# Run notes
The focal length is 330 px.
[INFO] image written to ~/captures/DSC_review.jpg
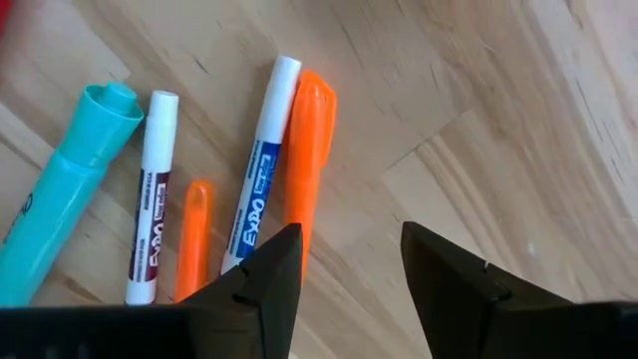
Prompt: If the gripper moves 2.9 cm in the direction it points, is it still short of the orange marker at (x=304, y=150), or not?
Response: No

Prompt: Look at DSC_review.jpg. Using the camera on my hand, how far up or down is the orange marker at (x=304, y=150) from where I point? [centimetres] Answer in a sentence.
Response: The orange marker at (x=304, y=150) is 2.6 cm up.

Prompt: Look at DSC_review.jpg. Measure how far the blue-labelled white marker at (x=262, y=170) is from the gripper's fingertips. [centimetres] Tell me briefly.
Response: Looks like 4.1 cm.

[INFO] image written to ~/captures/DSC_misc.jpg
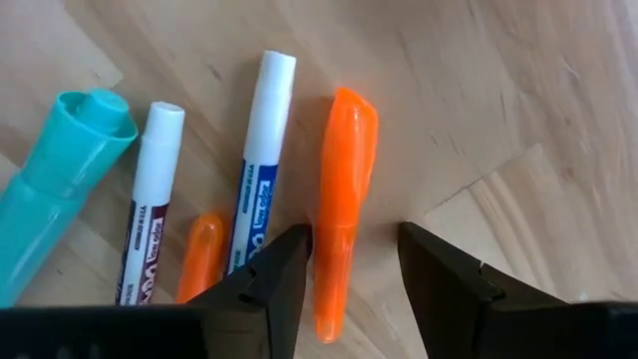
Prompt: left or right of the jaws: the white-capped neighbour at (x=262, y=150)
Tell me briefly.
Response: Confirmed: left.

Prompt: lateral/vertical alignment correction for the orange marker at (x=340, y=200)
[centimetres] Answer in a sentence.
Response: It needs 0.6 cm left and 1.9 cm up.

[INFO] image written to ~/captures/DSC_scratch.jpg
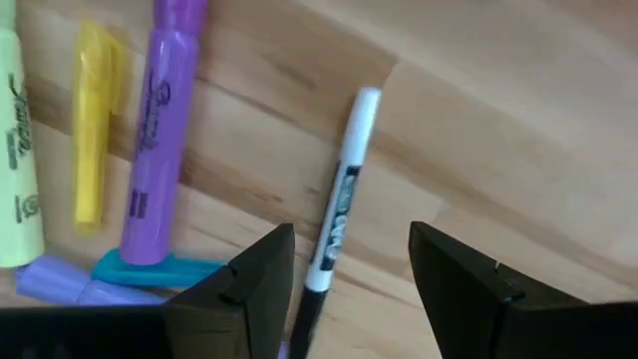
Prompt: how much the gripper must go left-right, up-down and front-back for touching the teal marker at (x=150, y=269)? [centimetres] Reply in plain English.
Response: 8.9 cm left, 3.3 cm down and 2.7 cm forward to reach the teal marker at (x=150, y=269).

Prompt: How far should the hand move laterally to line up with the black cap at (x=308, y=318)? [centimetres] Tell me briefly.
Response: Should be 1.8 cm left.

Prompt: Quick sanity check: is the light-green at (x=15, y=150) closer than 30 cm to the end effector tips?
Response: Yes

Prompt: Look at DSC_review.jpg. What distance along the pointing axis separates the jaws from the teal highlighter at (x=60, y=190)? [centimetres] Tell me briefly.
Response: About 0.6 cm.

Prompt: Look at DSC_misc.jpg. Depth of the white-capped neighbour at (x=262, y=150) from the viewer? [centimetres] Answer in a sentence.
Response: It's 8.6 cm away.

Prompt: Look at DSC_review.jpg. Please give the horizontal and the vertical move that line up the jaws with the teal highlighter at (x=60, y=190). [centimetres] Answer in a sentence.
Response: Shift 10.1 cm left and 1.4 cm up.

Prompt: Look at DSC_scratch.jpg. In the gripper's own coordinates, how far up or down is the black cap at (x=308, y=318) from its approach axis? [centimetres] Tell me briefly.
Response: 6.2 cm down in the wrist view.

